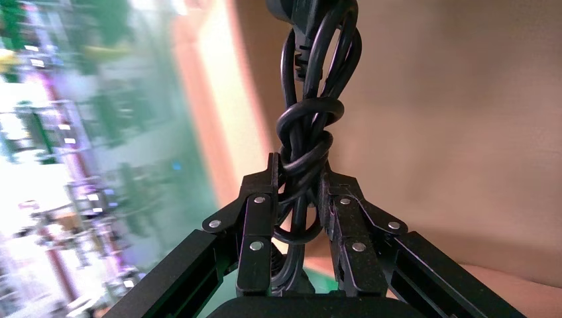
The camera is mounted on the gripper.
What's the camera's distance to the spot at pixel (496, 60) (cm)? Around 15.3 cm.
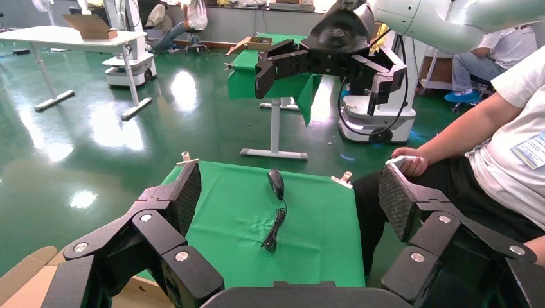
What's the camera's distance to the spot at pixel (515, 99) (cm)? Around 59.2 cm.
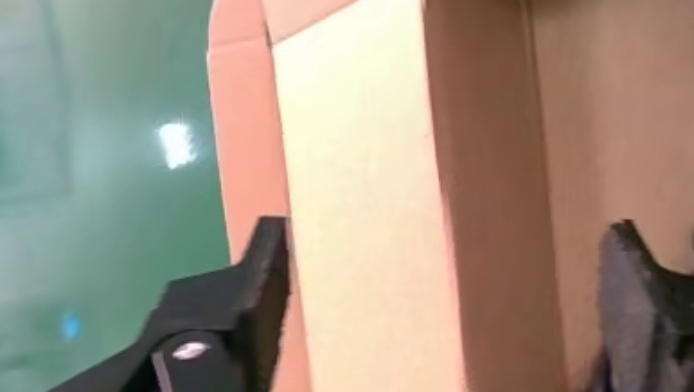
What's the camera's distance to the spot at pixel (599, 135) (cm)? Around 28.1 cm.
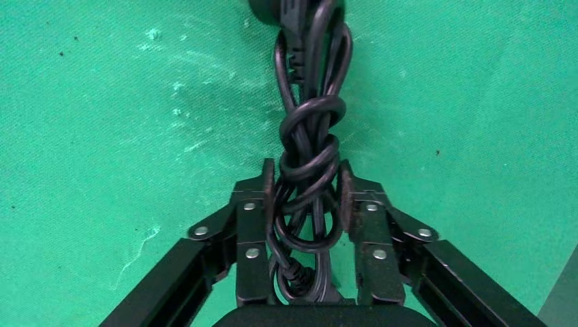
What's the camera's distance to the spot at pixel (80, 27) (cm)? Around 14.9 cm.
